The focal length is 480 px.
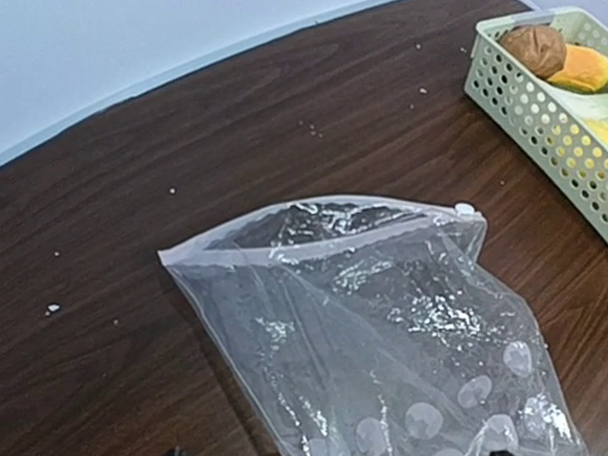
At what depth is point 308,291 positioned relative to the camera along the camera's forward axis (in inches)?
12.48

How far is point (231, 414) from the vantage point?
0.296 meters

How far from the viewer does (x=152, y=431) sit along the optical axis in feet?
0.934

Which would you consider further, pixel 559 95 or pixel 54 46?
pixel 559 95

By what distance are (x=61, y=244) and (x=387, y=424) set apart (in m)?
0.285

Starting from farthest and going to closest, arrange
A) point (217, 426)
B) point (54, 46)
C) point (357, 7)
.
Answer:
point (357, 7)
point (54, 46)
point (217, 426)

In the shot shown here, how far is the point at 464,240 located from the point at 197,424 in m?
0.239

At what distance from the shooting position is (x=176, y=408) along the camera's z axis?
0.295 meters

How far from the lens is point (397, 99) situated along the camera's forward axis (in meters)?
0.475

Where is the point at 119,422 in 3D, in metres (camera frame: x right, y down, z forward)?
(-0.125, 0.129, 0.286)

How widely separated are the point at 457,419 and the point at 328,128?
0.933 ft

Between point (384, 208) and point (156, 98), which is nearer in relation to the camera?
point (384, 208)

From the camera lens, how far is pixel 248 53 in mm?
505

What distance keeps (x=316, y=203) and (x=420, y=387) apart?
0.148m

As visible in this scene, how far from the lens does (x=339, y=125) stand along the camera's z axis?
1.468 feet

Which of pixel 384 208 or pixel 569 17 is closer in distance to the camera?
pixel 384 208

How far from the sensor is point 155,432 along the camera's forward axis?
285 mm

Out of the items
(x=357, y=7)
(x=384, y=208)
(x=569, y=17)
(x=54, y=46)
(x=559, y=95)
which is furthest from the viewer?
(x=357, y=7)

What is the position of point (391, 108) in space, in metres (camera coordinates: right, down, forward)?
(0.088, -0.121, 0.466)

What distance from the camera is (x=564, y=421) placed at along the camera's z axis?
262mm

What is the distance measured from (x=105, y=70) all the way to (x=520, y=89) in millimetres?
414

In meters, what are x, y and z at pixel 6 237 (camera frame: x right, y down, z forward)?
(-0.257, 0.007, 0.358)

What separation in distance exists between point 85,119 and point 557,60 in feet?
1.638
